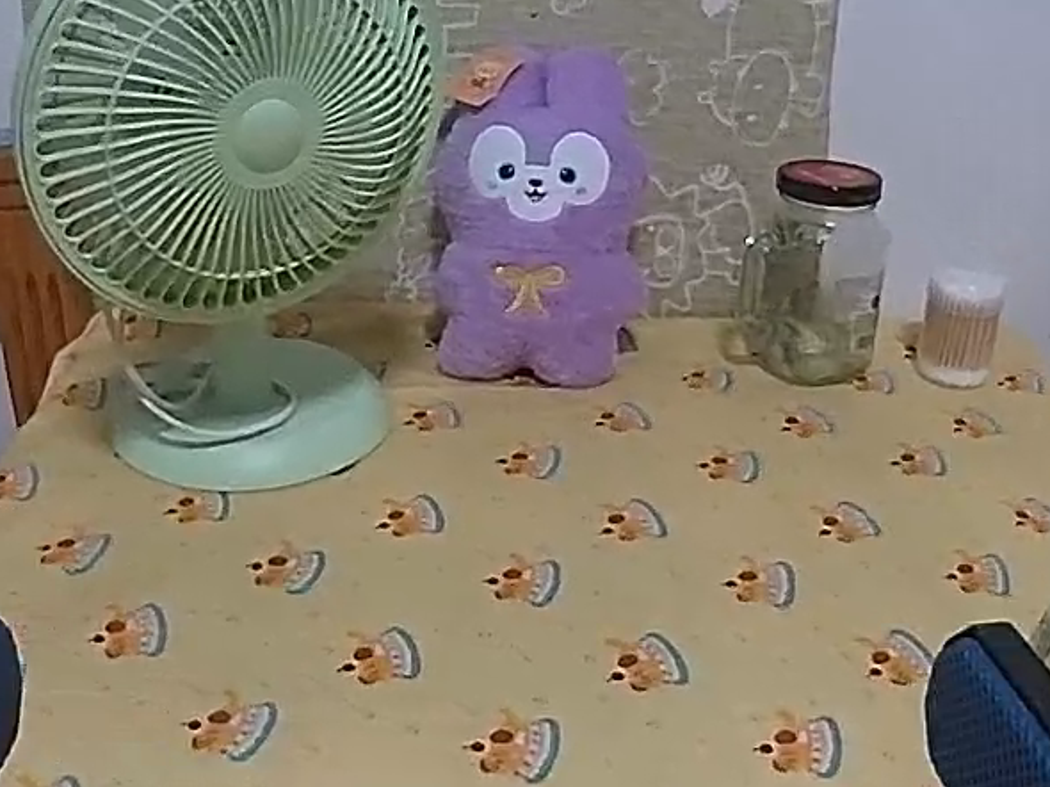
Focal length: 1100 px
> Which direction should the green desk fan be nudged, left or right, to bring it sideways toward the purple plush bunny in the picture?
right
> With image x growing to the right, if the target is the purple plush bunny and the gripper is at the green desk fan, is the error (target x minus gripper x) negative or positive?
positive
